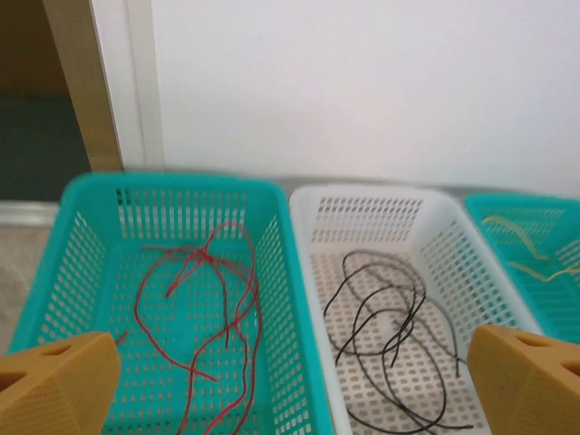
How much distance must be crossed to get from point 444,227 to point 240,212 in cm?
30.8

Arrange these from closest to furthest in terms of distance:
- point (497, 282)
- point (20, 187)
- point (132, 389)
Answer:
point (132, 389)
point (497, 282)
point (20, 187)

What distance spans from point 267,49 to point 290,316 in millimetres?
331

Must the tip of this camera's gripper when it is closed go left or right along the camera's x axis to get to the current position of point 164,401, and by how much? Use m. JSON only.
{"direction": "left", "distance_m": 0.131}

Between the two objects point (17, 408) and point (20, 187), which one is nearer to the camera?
point (17, 408)

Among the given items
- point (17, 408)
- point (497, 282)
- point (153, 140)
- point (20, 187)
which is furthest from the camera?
point (20, 187)

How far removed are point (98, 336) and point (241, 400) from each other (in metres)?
0.345

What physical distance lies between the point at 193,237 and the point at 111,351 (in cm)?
42.7

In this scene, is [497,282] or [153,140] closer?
[497,282]

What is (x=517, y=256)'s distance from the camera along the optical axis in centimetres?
62.4

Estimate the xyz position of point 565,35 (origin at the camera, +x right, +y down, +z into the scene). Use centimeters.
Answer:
(38.0, -24.4, 47.7)

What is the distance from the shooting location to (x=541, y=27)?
1.526 ft

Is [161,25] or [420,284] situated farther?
[420,284]

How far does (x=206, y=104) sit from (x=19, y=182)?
4.535ft

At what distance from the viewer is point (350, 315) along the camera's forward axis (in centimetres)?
48.1

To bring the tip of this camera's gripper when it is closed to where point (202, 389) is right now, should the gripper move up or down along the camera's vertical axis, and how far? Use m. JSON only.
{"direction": "down", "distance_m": 0.158}

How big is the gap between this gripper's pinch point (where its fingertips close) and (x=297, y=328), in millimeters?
277

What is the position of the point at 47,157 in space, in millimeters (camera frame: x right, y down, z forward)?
(-1080, -262, 1581)

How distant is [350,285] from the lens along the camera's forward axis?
20.25 inches

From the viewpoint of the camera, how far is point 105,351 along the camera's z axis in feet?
0.295

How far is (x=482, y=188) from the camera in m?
0.702

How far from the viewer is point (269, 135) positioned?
55.3 centimetres

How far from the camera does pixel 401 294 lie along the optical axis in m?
0.516

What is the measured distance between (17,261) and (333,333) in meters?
0.428

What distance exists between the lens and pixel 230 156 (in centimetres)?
57.8

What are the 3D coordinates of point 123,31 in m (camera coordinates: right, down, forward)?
(-0.193, -0.219, 0.415)

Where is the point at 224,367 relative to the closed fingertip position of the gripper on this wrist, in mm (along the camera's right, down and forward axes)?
(-73, 142, 313)
